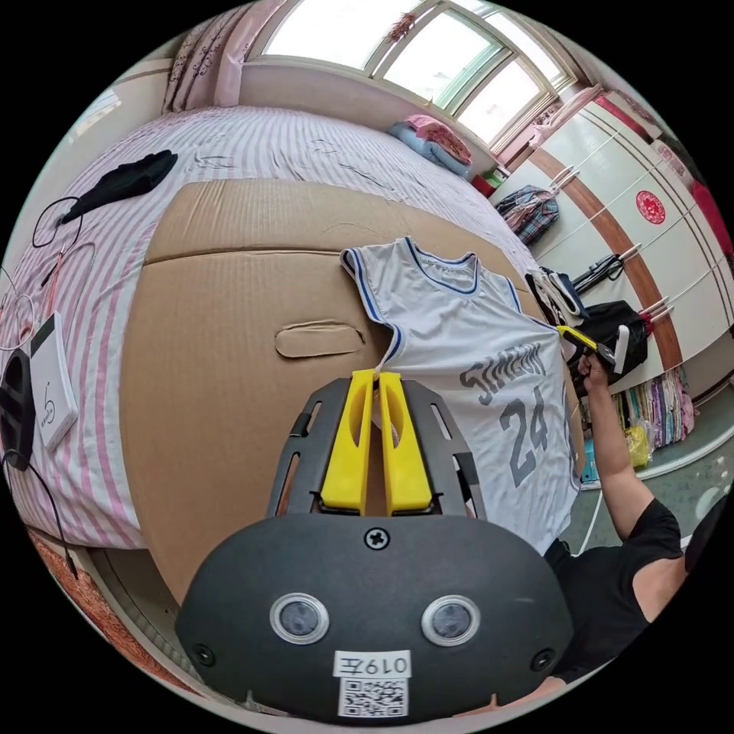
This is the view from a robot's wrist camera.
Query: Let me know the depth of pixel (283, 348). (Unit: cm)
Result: I'd estimate 20.6 cm.
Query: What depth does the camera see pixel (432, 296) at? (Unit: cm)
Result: About 33.4 cm.
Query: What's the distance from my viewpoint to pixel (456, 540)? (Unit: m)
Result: Close to 0.044 m.
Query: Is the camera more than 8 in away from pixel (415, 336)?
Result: yes
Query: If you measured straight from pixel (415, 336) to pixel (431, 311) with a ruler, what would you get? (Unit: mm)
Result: Just about 68 mm.
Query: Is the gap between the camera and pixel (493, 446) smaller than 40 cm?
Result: yes
